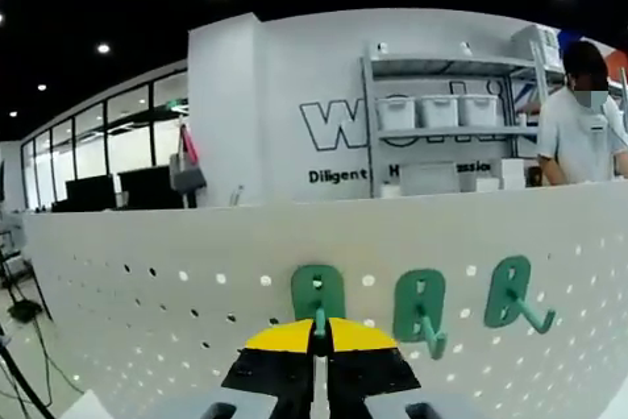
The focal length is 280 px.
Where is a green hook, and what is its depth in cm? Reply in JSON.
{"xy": [317, 294], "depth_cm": 12.7}
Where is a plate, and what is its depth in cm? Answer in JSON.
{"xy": [158, 286], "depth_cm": 14.5}
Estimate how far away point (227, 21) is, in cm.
223.1
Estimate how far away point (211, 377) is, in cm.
15.3
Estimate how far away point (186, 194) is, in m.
2.314
